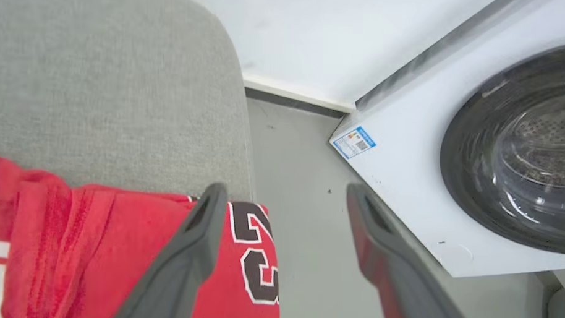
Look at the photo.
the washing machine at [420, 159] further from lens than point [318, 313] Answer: yes
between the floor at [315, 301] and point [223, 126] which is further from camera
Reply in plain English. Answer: Looks like the floor at [315, 301].
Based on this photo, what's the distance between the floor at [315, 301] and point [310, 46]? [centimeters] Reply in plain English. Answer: About 56.1 centimetres, straight-line.
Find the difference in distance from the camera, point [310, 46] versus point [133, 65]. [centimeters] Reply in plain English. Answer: Point [310, 46] sits 40.9 centimetres further back.
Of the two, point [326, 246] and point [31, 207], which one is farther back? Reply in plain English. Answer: The more distant is point [326, 246].
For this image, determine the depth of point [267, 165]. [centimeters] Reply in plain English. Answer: Somewhere near 75.1 centimetres.
